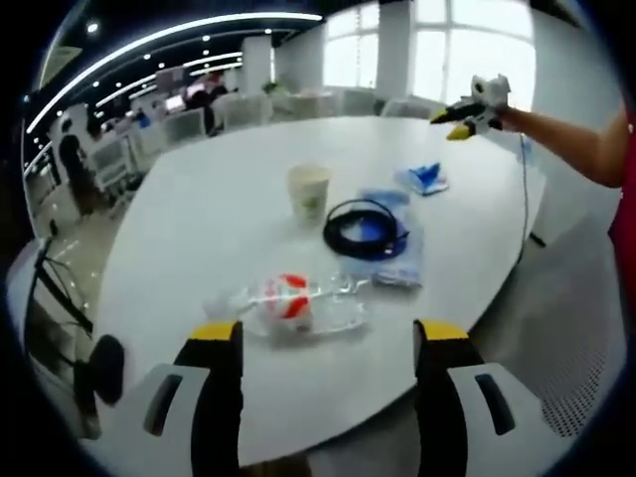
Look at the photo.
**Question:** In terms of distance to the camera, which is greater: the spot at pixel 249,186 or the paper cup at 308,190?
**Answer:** The spot at pixel 249,186 lies farther out.

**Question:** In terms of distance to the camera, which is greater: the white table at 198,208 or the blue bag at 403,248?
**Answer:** The white table lies farther out.

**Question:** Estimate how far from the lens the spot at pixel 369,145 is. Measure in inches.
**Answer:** That's 27.8 inches.

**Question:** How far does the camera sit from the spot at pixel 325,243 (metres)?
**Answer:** I'd estimate 0.314 metres.

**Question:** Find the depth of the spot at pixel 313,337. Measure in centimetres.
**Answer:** Maybe 20.4 centimetres.

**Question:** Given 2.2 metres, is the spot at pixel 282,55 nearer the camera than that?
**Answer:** No

